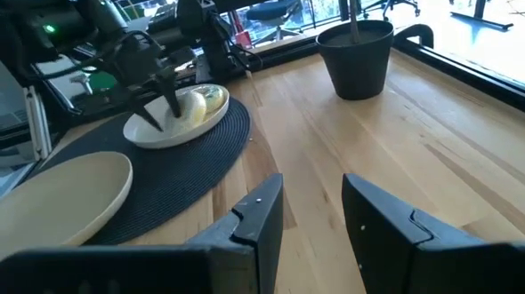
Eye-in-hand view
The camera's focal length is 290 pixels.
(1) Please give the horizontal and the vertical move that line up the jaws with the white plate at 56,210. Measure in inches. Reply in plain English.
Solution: Aligning the claw with the white plate at 56,210 in the end effector's frame takes 12.7 inches to the left and 6.8 inches down.
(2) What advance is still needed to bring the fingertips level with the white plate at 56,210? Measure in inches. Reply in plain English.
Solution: The forward distance from the fingertips along the gripper's axis to the white plate at 56,210 is 9.0 inches.
